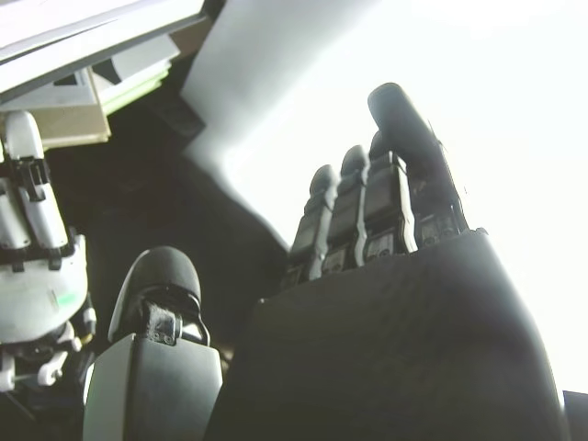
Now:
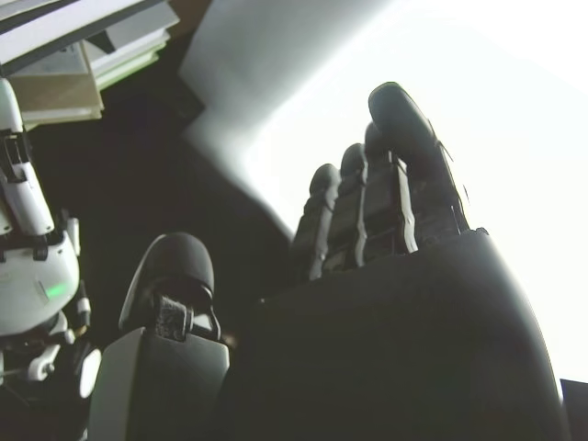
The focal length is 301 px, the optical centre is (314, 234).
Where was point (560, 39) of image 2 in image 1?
[532, 59]
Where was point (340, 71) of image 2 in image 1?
[331, 90]
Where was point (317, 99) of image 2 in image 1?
[311, 117]
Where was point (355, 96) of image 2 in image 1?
[346, 114]
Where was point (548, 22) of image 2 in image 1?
[520, 43]
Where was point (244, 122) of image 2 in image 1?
[243, 139]
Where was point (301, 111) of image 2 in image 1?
[296, 128]
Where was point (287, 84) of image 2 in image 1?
[282, 103]
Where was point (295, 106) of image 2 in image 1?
[290, 123]
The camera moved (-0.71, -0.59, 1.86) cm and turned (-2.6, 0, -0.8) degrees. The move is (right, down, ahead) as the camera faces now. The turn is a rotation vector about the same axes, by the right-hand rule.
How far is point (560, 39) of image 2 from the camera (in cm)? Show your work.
Same point in image 1: (532, 59)
Lens distortion: too large to triangulate
Depth by eye ≈ 28.7 cm
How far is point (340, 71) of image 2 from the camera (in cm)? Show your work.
Same point in image 1: (331, 90)
Lens distortion: small
With the camera's turn undone = (331, 90) rotated by (2.6, 0, 0.8) degrees = (334, 73)
Shift in x = 334 − 340 = -6 px, too small to triangulate
Depth by eye ≈ 40.9 cm
